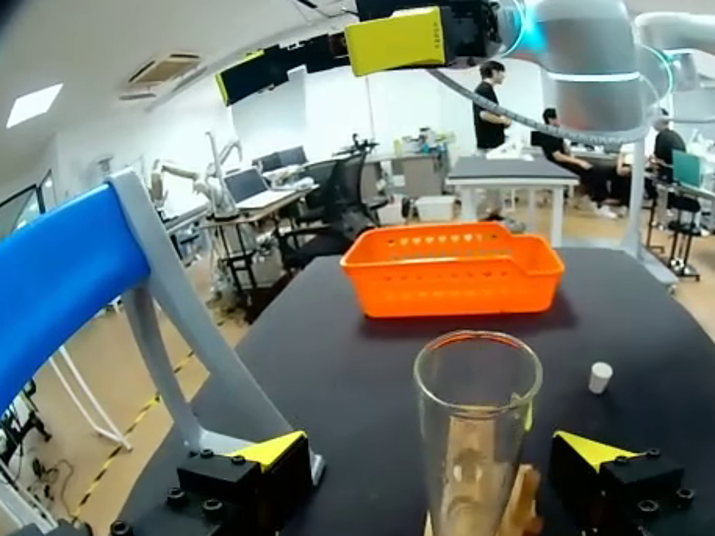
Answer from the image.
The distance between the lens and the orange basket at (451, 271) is 1.3 ft.
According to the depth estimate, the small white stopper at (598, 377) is 0.8 ft from the camera.
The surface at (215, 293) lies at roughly 9.4 ft from the camera.
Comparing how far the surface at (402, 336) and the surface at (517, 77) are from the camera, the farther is the surface at (517, 77).
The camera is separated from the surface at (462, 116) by 14.8 ft.
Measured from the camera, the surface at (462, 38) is 0.4 ft away.
